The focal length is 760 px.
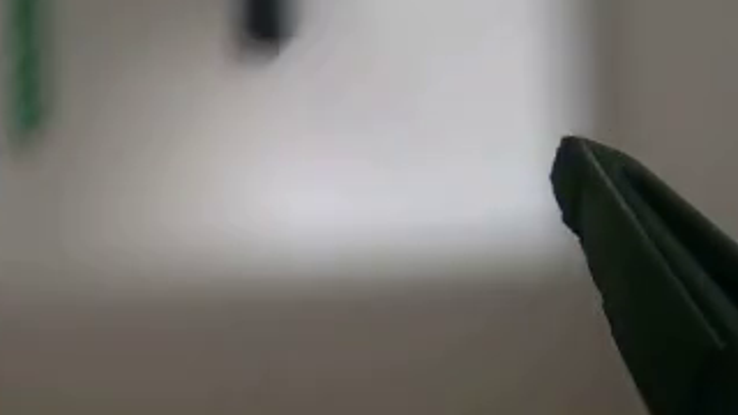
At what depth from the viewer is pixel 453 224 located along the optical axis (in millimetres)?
330

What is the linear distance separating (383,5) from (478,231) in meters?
0.103

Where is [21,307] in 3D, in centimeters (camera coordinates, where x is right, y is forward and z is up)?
(-14.4, 29.6, -4.2)

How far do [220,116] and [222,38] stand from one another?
33mm

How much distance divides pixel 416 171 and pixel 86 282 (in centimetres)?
14.6

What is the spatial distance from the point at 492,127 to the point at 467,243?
0.163ft

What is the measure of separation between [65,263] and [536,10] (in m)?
0.222

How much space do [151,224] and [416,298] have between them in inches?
4.56

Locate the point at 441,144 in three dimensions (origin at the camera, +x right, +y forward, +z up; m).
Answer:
(0.028, 0.328, 0.027)

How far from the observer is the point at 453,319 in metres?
0.333

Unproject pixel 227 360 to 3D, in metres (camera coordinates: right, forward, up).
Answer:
(-0.060, 0.312, -0.064)

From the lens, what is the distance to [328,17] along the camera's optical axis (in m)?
0.314

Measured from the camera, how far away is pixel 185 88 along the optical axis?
1.002ft

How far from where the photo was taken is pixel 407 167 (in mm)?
325

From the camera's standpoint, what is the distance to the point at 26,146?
290 mm

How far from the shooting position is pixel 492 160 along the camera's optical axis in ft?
1.090

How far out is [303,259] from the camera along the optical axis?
0.319 meters

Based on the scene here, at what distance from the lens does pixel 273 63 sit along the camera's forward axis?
0.311 m
